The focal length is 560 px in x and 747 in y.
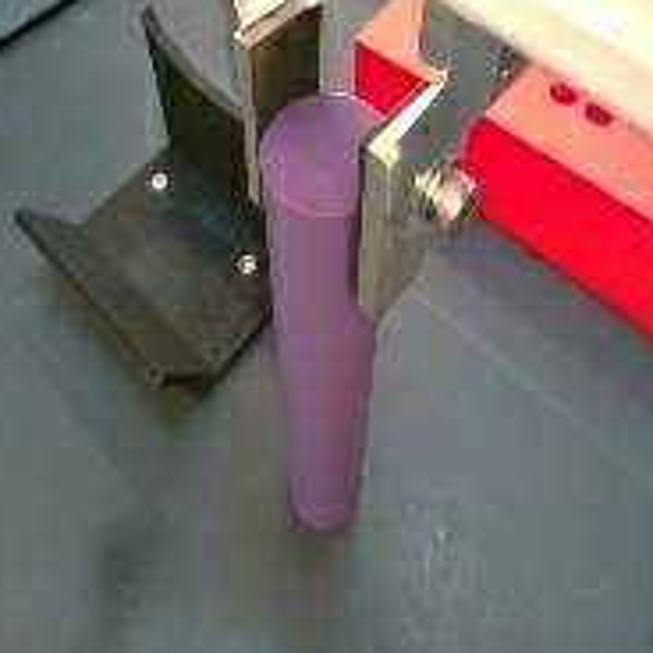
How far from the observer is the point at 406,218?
118 mm

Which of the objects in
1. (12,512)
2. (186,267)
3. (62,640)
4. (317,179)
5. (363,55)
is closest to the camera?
(317,179)

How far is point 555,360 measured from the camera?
11.17 inches

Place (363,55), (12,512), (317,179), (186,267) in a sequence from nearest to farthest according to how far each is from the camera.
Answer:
(317,179)
(12,512)
(186,267)
(363,55)

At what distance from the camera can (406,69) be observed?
1.018ft

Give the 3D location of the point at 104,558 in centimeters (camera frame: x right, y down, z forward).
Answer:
(-9.8, 7.7, 23.9)

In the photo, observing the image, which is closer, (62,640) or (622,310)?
(62,640)

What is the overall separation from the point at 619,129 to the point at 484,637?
0.20 m

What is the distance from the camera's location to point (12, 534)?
24.4cm

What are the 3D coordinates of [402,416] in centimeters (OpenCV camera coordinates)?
(3.7, 3.3, 27.0)

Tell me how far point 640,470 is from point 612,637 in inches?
2.44

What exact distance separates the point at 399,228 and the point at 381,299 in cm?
1.7

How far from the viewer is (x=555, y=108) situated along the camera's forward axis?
29.3cm

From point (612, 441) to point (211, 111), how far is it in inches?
9.29

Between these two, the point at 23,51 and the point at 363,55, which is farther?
the point at 23,51

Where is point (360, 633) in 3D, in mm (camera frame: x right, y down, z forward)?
(14, 94, 226)

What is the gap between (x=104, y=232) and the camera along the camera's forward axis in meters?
0.32

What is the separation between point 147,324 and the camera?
26.9cm

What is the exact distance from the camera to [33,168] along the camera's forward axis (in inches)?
13.77

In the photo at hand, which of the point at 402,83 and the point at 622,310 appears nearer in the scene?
the point at 622,310

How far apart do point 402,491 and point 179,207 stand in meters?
0.18

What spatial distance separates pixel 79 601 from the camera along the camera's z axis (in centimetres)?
23.1

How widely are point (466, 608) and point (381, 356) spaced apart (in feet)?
0.32
